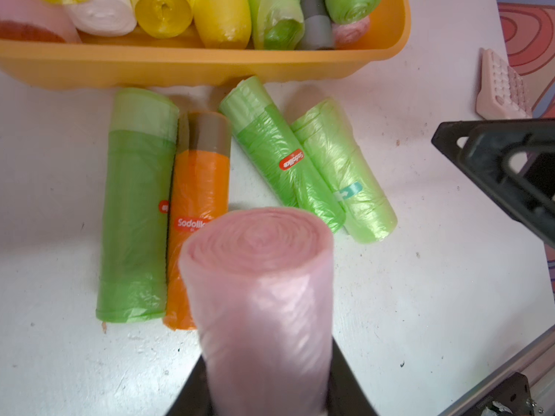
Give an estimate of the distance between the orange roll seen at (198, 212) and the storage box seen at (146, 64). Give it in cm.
9.2 centimetres
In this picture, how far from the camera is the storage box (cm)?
14.8 centimetres
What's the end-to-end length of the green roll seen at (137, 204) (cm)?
14.6 centimetres
